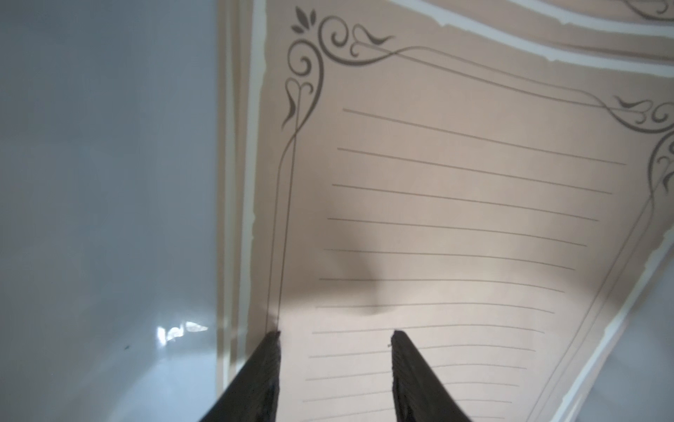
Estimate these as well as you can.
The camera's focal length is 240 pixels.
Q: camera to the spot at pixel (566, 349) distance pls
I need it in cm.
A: 14 centimetres
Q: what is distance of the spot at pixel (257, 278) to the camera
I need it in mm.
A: 90 millimetres
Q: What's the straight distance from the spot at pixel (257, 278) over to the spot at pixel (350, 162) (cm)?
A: 5 centimetres
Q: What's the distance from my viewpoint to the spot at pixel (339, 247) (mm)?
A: 94 millimetres
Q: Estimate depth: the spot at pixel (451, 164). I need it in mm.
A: 93 millimetres
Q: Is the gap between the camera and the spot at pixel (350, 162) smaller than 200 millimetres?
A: yep
